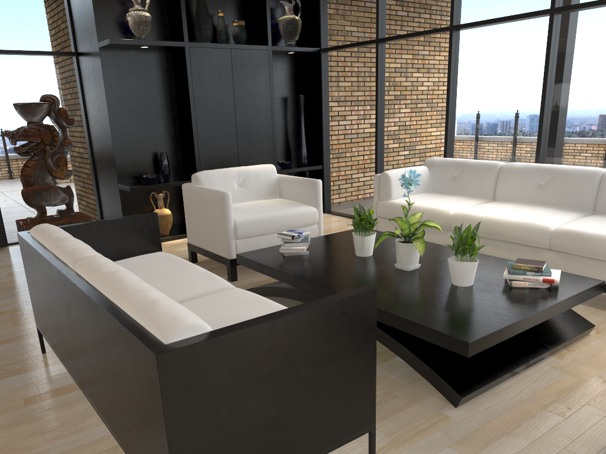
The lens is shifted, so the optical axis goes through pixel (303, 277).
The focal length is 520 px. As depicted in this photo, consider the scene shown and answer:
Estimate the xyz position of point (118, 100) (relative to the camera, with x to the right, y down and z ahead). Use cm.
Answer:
(-194, -185, 549)

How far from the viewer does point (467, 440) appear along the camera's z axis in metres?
2.20

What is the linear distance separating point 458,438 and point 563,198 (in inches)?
105

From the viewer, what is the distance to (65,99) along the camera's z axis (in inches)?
235

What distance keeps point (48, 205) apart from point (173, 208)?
131cm

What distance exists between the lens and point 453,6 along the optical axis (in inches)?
192

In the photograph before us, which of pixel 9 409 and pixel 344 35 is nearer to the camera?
pixel 9 409

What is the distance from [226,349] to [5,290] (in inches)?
143

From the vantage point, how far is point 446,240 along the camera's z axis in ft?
14.3

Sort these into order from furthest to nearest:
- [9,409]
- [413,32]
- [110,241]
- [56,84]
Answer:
[56,84] > [413,32] > [110,241] > [9,409]

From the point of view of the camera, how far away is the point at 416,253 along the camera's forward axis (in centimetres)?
328

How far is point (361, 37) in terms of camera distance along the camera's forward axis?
233 inches

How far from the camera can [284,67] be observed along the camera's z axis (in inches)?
259

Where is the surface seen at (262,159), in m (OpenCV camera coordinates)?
(-0.49, -1.41, 6.30)

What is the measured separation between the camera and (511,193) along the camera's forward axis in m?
4.43

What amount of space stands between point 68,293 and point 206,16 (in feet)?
14.7

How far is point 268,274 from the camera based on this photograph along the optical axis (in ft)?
11.6

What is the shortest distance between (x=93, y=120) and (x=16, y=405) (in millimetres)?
4213

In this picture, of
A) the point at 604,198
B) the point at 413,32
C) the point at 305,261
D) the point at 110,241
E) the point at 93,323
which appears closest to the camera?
the point at 93,323

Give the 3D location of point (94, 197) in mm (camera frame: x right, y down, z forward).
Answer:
(-2553, -971, 6394)

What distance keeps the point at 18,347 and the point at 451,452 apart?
263cm

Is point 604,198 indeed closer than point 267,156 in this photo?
Yes

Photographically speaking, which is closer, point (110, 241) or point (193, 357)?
point (193, 357)
